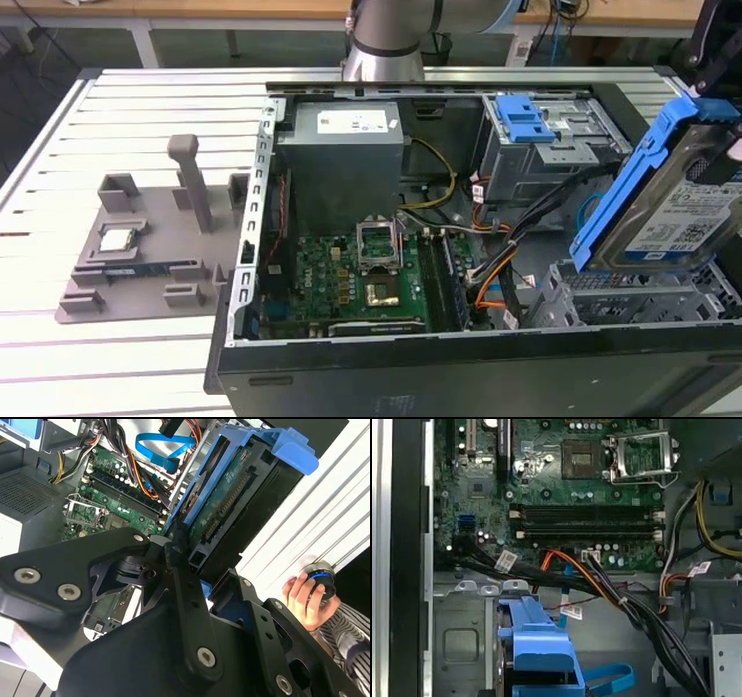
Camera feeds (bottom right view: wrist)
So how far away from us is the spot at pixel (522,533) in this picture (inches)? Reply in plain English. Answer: The camera is separated from the spot at pixel (522,533) by 16.2 in.
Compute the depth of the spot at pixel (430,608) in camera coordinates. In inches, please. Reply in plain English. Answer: Measured from the camera, the spot at pixel (430,608) is 10.5 in away.
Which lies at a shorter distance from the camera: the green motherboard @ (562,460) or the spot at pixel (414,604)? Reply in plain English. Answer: Between the green motherboard @ (562,460) and the spot at pixel (414,604), the lens is nearest to the spot at pixel (414,604).
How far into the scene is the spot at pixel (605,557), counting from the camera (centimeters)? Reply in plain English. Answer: The spot at pixel (605,557) lies at roughly 43.9 cm from the camera.
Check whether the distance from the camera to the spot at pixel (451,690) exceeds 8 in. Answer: yes
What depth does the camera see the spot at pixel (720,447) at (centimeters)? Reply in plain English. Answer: The distance between the lens and the spot at pixel (720,447) is 36.3 cm.
